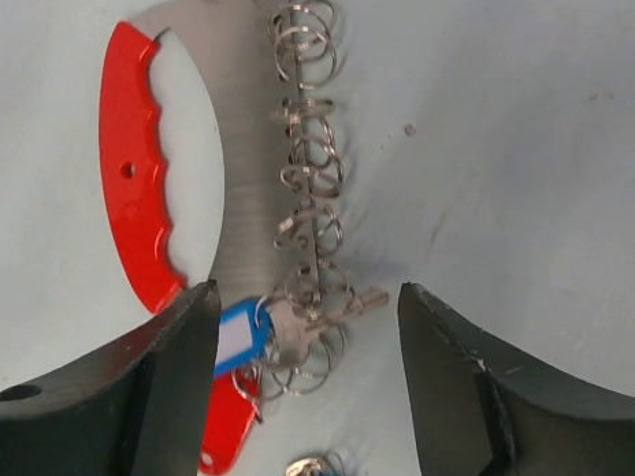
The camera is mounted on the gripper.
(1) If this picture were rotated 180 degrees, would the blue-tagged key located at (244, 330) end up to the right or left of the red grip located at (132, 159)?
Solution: left
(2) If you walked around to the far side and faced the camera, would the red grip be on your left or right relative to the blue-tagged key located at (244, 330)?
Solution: right
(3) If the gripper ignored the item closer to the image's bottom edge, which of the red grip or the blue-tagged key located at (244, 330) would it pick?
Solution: the red grip
